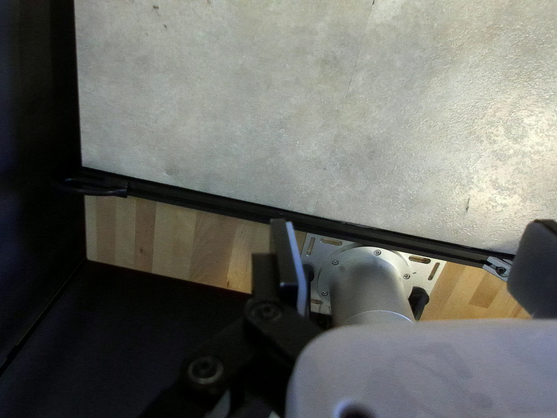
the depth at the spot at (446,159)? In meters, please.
It's about 0.486 m away.
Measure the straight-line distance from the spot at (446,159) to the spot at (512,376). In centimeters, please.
It's about 44.7 cm.
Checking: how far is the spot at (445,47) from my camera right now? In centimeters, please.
About 43.0 cm from the camera.
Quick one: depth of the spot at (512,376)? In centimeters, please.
About 7.3 cm.
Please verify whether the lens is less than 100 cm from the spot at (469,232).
Yes.
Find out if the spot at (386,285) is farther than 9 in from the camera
Yes.
